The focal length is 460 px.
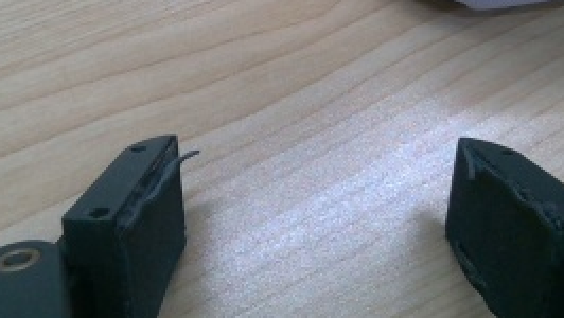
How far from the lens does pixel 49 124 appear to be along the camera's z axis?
11.9 centimetres

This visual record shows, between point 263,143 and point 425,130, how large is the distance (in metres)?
0.042

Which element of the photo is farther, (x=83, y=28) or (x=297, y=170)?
(x=83, y=28)

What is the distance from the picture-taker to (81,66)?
0.129 m

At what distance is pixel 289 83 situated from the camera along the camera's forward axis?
0.126m

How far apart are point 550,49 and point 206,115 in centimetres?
10.0

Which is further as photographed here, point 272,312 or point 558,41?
point 558,41

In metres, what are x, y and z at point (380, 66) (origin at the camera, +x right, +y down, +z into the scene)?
(0.028, -0.026, 0.129)

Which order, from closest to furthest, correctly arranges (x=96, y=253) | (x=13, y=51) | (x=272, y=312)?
(x=96, y=253) → (x=272, y=312) → (x=13, y=51)

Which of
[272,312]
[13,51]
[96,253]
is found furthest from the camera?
[13,51]

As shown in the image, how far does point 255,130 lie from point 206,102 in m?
0.016

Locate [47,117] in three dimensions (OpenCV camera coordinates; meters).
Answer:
(-0.061, -0.011, 0.120)

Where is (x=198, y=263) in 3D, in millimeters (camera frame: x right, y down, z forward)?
(-19, 23, 102)

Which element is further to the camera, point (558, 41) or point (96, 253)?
point (558, 41)

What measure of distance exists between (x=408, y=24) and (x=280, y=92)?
0.045m

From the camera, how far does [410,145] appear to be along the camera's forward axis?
11.7 centimetres

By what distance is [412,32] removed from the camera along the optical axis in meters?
0.136

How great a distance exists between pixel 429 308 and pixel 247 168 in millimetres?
53

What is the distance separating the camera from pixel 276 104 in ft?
0.403

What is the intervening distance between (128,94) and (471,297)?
0.323ft

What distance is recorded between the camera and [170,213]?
0.085 meters

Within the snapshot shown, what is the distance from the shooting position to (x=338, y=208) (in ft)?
0.356

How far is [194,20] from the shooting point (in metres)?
0.137
